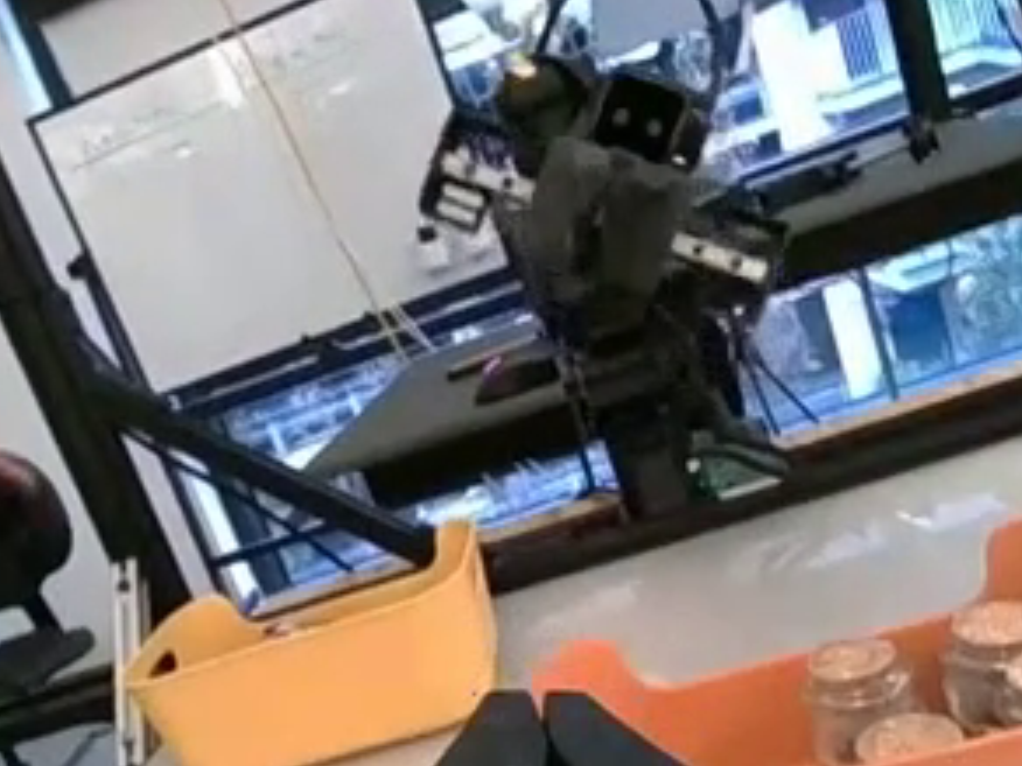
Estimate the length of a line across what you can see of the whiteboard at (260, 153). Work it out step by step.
Real size ≈ 79.6 cm
Endpoints: (221, 48), (327, 330)
Apparent size = √((327 − 221)² + (330 − 48)²) = 301 px
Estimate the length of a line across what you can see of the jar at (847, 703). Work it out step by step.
Real size ≈ 3.3 cm
Endpoints: (811, 708), (912, 696)
Apparent size = √((912 − 811)² + (708 − 696)²) = 102 px
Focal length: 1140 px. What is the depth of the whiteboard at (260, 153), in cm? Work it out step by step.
Depth = focal length × real size ÷ apparent size = 1140 × 79.6 ÷ 301 = 301.5 cm
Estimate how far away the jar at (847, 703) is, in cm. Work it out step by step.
Depth = focal length × real size ÷ apparent size = 1140 × 3.3 ÷ 102 = 36.9 cm
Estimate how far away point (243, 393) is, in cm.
335.7
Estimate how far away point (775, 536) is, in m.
0.71
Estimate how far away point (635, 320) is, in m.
0.71
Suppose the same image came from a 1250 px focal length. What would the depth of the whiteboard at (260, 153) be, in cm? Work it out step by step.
Depth = focal length × real size ÷ apparent size = 1250 × 79.6 ÷ 301 = 330.6 cm
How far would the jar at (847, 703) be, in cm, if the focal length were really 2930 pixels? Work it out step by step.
Depth = focal length × real size ÷ apparent size = 2930 × 3.3 ÷ 102 = 94.8 cm
